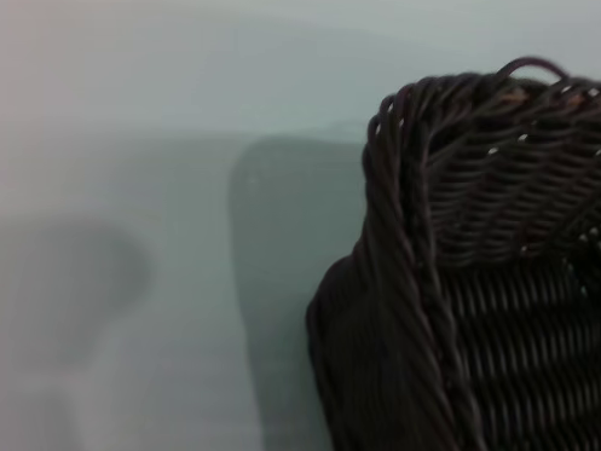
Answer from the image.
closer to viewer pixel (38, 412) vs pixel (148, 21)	pixel (38, 412)
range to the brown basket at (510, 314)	0.349 m
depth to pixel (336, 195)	0.356 m
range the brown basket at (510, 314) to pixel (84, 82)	0.222 m
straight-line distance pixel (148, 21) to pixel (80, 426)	0.187 m
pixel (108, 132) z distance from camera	0.322 m
